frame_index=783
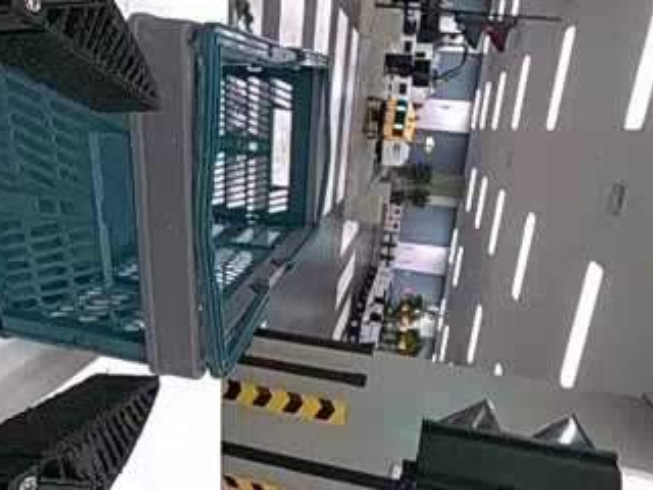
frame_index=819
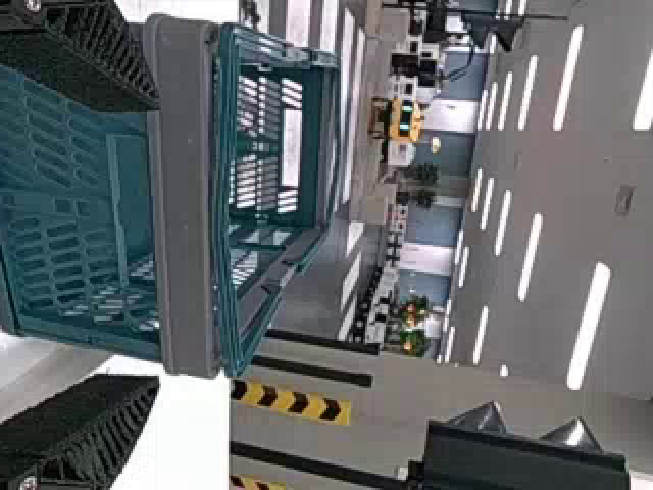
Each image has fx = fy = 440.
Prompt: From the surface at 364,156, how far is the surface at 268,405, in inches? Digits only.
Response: 201.6

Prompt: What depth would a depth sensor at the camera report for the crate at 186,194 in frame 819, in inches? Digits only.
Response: 8.9

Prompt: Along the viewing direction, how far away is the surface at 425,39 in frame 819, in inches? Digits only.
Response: 342.2

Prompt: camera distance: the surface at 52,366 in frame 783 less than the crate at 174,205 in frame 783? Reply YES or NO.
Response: NO

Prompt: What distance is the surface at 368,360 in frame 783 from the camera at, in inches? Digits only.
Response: 121.4

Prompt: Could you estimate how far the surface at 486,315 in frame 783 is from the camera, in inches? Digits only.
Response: 307.4

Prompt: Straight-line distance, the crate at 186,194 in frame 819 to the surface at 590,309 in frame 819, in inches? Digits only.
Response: 175.8

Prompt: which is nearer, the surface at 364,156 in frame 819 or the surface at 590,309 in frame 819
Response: surface at 590,309 in frame 819

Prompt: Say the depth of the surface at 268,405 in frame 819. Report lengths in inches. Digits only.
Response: 100.5

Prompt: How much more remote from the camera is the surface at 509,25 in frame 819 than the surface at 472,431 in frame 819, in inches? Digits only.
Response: 150.3

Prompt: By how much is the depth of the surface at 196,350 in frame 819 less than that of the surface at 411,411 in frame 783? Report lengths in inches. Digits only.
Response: 92.3

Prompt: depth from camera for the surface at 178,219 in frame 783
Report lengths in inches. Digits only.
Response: 9.0

